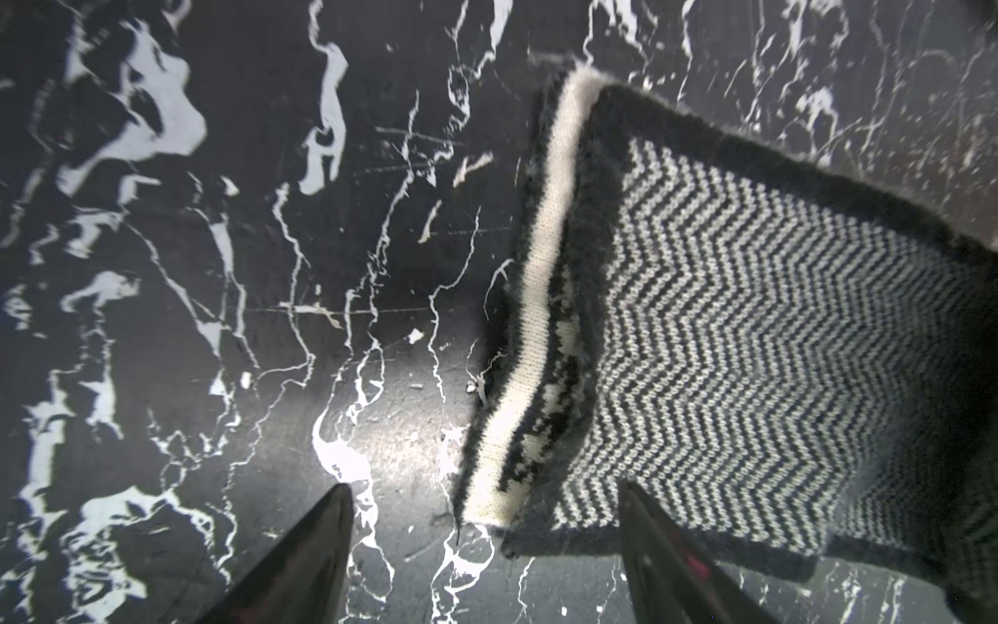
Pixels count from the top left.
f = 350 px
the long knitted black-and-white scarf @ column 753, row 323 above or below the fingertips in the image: above
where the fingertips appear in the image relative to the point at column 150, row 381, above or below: below
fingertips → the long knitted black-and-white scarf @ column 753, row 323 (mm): 173
